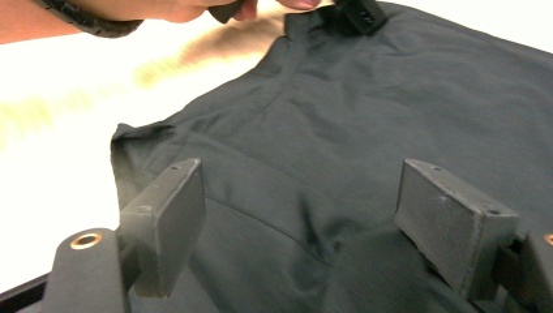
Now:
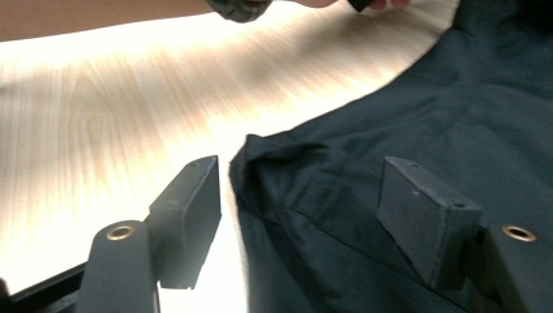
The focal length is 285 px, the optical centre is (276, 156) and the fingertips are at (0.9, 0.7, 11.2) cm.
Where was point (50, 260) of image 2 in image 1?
out of view
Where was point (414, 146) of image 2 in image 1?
[242, 122]
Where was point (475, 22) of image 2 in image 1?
[293, 31]
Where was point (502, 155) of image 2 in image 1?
[297, 122]
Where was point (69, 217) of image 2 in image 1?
out of view
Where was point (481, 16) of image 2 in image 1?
[297, 26]
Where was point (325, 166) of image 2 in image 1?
[173, 139]
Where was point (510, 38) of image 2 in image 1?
[319, 41]
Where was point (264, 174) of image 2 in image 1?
[130, 150]
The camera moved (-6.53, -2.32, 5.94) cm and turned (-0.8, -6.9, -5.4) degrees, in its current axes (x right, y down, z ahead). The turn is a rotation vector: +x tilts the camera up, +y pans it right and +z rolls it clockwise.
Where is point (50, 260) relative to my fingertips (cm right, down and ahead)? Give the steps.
In image 1: out of view, so can't triangulate
Depth ≈ 13.3 cm
Right of the camera ≈ -10.7 cm
Down from the camera ≈ 4.9 cm
From the fingertips = (right, down, depth) - fingertips = (-10.7, 4.9, 13.3) - (0.9, 0.7, 11.2) = (-11.6, 4.2, 2.1) cm
Would closing now pinch that exact spot? no
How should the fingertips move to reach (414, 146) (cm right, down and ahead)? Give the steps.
In image 1: (242, 122)
Lens distortion: small
Corrected for the turn = (242, 122) rotated by (0.8, 6.9, 5.4) degrees = (280, 117)
Parallax in x = 280 - 414 = -134 px
Pixels from centre = 280 - 276 = 4 px
Depth = (focal length · move right - pixels from centre · move ahead) / parallax = (285 · (-6.53) - 4 · 5.94) / (-134) = (-1861.05 - 23.76) / (-134) = -1884.81 / (-134) = 14.1 cm
Right of the camera = (x - centre x) · depth / focal length = (414 - 276) · 14.1 / 285 = 6.8 cm
Down from the camera = (y - centre y) · depth / focal length = (146 - 156) · 14.1 / 285 = -0.5 cm
From the fingertips = (right, down, depth) - fingertips = (6.8, -0.5, 14.1) - (0.9, 0.7, 11.2) = (5.9, -1.2, 2.9) cm
Would closing now pinch that exact spot? no
